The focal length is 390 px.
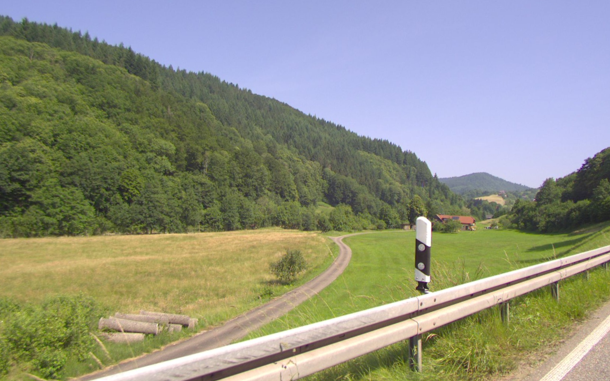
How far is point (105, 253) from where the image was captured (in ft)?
235

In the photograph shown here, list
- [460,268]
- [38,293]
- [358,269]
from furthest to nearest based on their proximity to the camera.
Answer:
[358,269] > [460,268] > [38,293]

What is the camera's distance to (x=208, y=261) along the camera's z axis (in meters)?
61.0

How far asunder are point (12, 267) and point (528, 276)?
63.6 meters

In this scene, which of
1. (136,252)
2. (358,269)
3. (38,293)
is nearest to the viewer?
(38,293)

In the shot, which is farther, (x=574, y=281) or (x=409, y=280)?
(x=409, y=280)

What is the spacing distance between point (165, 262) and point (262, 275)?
14719mm

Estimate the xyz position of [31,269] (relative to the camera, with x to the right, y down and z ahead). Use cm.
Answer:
(-3515, 978, 4887)

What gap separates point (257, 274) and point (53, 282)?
25.9 metres

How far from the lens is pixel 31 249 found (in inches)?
2812

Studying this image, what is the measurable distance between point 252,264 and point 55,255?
3550 cm

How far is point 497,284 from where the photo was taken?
3549 cm

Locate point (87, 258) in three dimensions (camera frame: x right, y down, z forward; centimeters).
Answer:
(-3628, 1085, 6389)

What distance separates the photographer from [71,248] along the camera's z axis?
74.3 m

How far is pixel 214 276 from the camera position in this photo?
173 ft

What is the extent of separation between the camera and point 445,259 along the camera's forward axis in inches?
2994

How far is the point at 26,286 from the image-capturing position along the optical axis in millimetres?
39693

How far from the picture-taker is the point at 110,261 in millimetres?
54682

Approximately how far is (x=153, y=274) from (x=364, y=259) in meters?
41.8

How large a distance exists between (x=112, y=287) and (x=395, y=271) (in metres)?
39.3

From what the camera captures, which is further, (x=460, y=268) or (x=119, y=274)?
(x=460, y=268)

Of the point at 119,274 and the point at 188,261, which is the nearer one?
the point at 119,274

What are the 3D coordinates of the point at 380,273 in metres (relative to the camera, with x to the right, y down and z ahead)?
(10.96, 11.60, 56.89)
